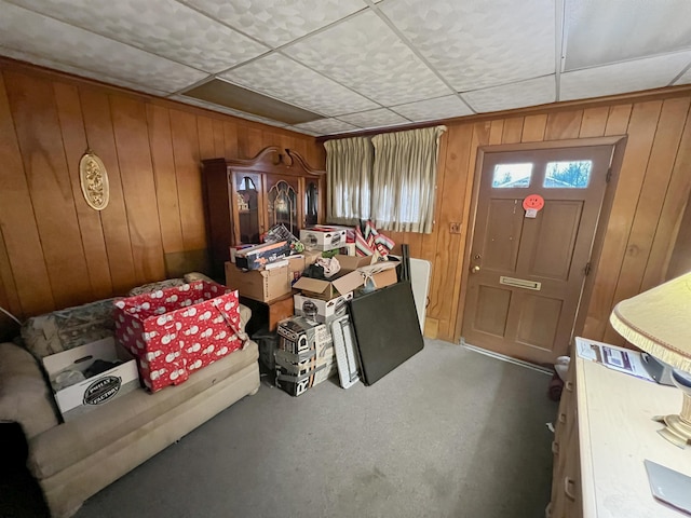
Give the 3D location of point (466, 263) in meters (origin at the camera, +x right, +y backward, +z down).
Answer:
(1.20, -2.75, 0.05)

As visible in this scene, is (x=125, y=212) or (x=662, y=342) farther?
(x=125, y=212)

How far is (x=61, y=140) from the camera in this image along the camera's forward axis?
172cm

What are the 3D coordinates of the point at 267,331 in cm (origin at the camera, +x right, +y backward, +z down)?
(-65, -233, 61)

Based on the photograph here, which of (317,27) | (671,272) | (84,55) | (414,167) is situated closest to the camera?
(317,27)

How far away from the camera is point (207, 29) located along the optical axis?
124 cm

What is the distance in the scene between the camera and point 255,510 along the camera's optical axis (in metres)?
1.37

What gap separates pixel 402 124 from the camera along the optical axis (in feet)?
9.09

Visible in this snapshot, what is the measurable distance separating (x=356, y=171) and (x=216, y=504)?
9.71ft

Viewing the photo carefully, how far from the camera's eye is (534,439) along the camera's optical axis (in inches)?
71.3

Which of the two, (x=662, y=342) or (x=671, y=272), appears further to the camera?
(x=671, y=272)

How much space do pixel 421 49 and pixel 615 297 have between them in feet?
7.51

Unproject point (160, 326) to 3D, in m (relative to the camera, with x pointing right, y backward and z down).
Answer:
(-1.02, -1.53, 0.37)

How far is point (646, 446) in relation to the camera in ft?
3.11

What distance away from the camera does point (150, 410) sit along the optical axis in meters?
1.53

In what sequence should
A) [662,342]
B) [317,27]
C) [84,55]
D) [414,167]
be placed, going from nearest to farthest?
[662,342] < [317,27] < [84,55] < [414,167]

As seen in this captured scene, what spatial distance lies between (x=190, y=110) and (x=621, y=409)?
3.19 metres

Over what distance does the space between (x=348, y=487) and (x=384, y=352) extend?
1.14m

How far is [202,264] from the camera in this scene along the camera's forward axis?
2545mm

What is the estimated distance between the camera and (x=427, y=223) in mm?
2846

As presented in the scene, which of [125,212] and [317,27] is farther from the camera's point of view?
[125,212]

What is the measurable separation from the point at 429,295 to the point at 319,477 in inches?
78.8

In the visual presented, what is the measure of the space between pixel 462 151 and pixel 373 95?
107cm
